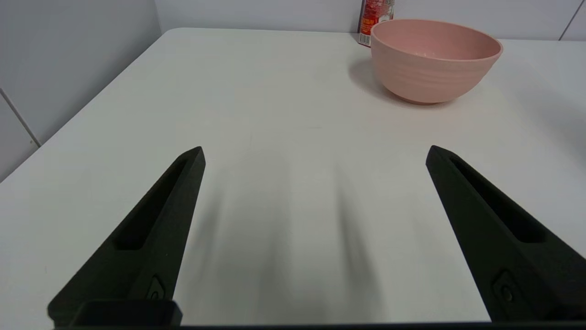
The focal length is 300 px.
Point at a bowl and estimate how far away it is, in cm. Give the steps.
Location: (432, 62)
Opposite edges: (372, 59), (491, 66)
Apparent size = √((491 − 372)² + (66 − 59)²) = 119 px
Physical size ≈ 12.7 cm
Distance = focal length × physical size / apparent size = 300 × 12.7 / 119 = 32.0 cm
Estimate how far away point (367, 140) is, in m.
0.312
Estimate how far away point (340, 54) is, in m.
0.495
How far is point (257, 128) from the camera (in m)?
0.323
